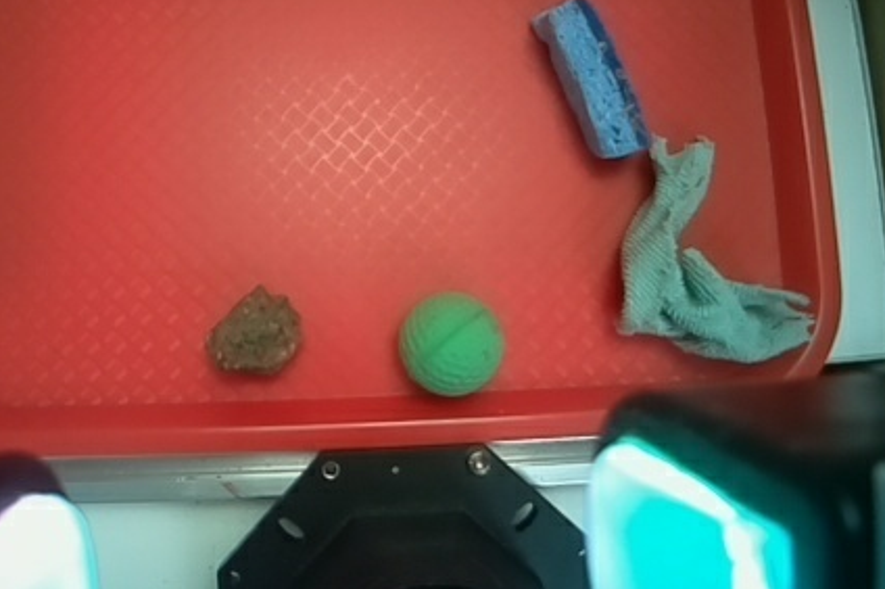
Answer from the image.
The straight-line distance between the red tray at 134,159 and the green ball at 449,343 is 15.4 cm.
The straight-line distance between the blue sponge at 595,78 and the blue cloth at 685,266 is 8.6 cm.
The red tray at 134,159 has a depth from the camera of 29.6 cm.
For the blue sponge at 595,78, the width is 2.5 cm.
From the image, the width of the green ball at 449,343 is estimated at 3.9 cm.
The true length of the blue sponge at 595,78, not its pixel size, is 6.8 cm.
